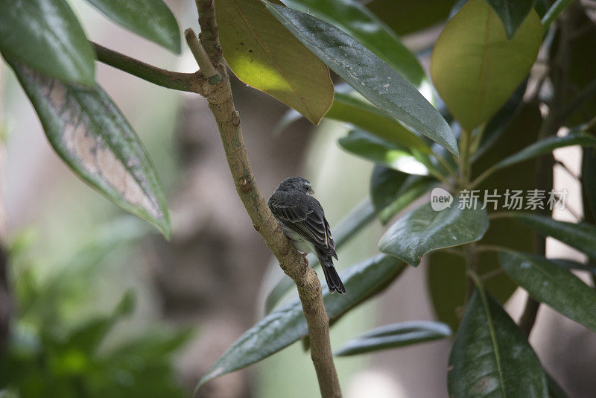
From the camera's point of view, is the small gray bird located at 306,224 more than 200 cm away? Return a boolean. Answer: False
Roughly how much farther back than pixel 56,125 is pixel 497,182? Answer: 43.3 cm.
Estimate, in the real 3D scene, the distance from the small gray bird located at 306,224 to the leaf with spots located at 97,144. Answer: Roughly 18.5 cm.
